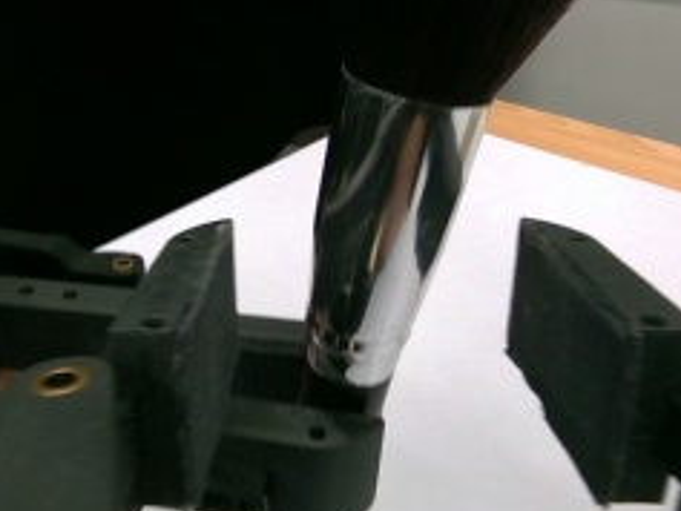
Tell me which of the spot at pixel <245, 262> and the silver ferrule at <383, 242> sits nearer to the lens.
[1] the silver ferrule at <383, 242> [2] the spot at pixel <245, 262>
1
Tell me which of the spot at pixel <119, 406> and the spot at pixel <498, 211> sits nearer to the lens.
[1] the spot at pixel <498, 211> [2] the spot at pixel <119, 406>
2
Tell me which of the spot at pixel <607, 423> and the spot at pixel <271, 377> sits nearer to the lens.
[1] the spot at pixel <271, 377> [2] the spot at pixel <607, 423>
2
